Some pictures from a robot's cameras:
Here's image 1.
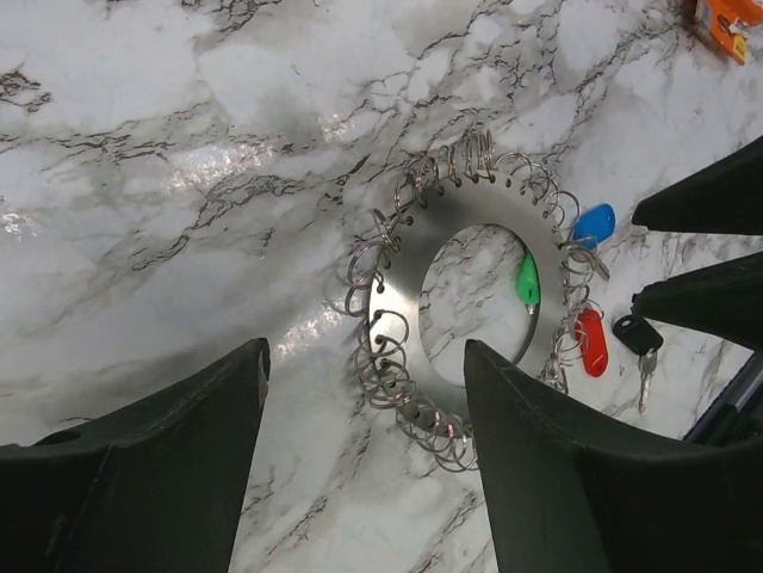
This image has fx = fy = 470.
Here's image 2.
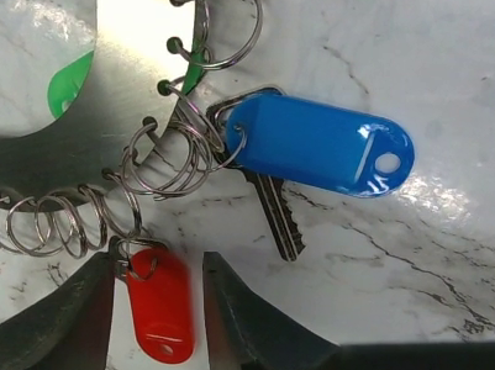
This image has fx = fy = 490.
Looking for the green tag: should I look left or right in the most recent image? Left.
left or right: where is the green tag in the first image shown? Right.
